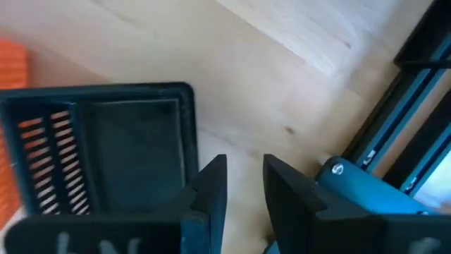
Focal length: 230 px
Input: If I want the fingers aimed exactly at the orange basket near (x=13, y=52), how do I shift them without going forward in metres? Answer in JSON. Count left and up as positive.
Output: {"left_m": 0.158, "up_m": 0.048}
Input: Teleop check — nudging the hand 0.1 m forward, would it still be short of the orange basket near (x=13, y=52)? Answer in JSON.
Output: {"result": false}
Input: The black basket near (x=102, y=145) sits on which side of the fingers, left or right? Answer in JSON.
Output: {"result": "left"}
